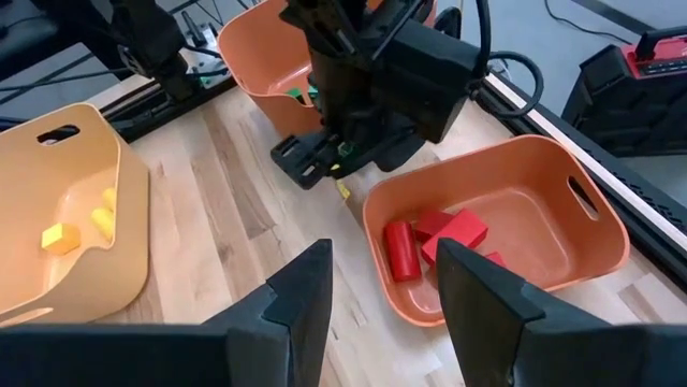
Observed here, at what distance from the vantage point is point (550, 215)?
14.57 inches

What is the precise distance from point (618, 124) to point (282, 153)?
122.4 centimetres

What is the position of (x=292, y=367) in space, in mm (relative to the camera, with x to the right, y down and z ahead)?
(-10, 31, 62)

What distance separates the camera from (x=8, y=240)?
18.52 inches

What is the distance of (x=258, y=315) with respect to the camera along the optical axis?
0.202 ft

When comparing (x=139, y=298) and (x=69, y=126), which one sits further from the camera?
(x=69, y=126)

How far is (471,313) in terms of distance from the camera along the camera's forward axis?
0.265ft

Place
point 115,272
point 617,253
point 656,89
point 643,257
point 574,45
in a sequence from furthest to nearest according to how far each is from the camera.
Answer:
point 574,45, point 656,89, point 115,272, point 643,257, point 617,253

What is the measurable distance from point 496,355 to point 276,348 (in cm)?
4.6

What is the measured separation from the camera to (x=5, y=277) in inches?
17.77

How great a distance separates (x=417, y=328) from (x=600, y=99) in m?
1.049

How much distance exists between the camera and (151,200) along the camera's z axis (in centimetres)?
51.8

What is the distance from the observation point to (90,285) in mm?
374

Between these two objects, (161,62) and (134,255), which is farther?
(161,62)

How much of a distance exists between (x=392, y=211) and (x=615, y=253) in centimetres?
19.7

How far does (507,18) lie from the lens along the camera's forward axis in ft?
5.784

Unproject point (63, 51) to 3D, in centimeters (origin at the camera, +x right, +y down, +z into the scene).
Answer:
(-64.4, -32.8, 77.9)

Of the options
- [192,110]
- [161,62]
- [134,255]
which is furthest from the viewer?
[192,110]

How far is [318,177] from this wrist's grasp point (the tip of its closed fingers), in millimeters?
241

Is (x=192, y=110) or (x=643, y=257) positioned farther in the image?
(x=192, y=110)

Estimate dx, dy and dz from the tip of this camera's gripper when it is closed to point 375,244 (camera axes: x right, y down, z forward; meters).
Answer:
(0.016, 0.029, 0.233)

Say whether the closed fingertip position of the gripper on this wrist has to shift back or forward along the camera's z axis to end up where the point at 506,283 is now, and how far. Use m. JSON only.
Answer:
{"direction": "back", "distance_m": 0.035}

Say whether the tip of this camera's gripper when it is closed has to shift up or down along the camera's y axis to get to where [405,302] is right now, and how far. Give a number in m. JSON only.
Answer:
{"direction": "down", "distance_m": 0.092}

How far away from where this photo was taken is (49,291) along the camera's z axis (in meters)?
0.336

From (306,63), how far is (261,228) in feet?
0.952

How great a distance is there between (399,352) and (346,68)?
0.891 feet

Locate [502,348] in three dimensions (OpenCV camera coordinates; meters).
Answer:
(0.030, 0.030, 0.068)
